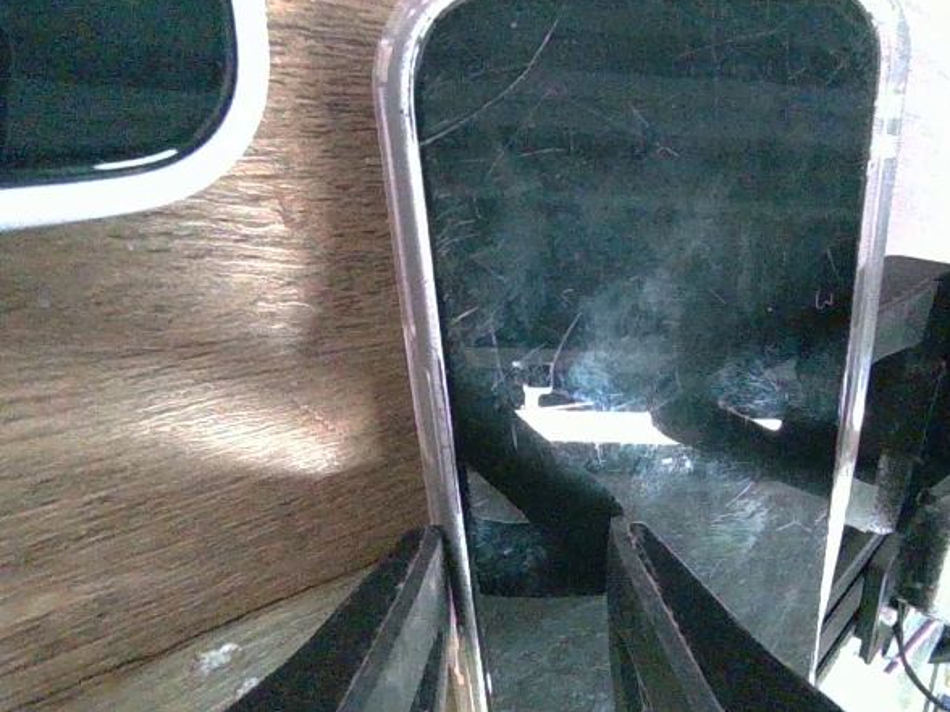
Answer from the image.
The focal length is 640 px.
How far would the fingers have to move in a straight line to touch the phone near column 640, row 146? Measure in cm.
Answer: roughly 6.3 centimeters
